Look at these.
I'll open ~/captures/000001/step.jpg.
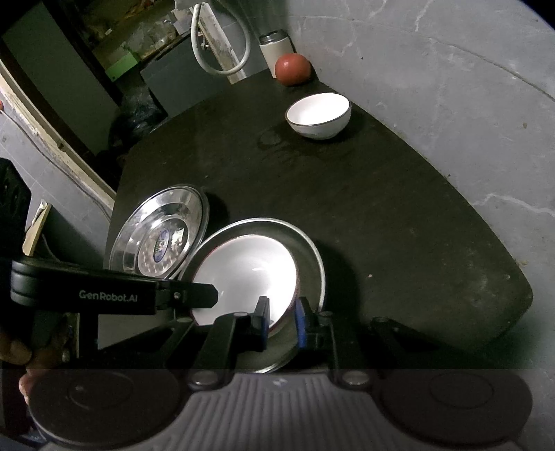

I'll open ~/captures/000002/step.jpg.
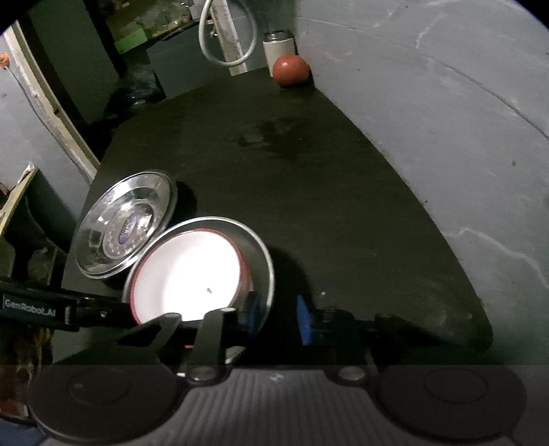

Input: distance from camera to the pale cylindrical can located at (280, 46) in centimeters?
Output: 43.3 centimeters or so.
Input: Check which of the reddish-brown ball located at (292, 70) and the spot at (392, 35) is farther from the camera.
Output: The reddish-brown ball located at (292, 70) sits farther back.
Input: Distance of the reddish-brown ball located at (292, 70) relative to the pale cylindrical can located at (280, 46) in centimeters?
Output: Close to 9.0 centimeters.
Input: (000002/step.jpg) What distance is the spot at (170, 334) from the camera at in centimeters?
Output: The camera is 6.9 centimeters from the spot at (170, 334).
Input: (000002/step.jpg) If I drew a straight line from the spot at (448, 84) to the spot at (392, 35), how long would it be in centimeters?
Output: 8.3 centimeters or so.
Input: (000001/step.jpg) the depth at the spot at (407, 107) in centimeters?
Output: Approximately 24.4 centimeters.
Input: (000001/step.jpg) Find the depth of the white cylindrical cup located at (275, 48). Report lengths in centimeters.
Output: 44.2 centimeters from the camera.
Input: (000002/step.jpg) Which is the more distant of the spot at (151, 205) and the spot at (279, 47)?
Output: The spot at (279, 47) is deeper.
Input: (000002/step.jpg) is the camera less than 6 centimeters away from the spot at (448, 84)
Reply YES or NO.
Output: NO
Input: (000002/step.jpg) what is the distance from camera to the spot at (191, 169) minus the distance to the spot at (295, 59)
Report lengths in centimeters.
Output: Around -6.1 centimeters, I think.
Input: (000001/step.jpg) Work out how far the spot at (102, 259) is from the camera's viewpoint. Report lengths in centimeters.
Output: 113.3 centimeters from the camera.
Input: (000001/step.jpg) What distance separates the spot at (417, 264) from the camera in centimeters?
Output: Roughly 20.3 centimeters from the viewpoint.
